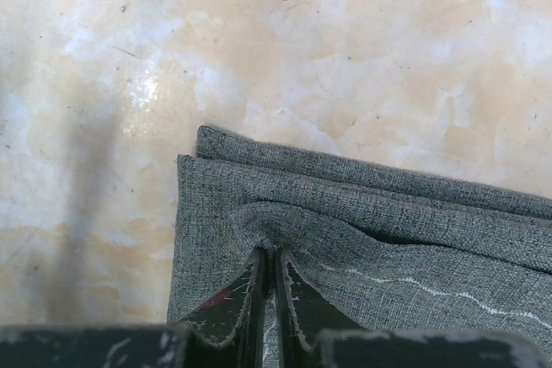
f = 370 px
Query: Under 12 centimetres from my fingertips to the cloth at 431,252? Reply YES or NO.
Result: YES.
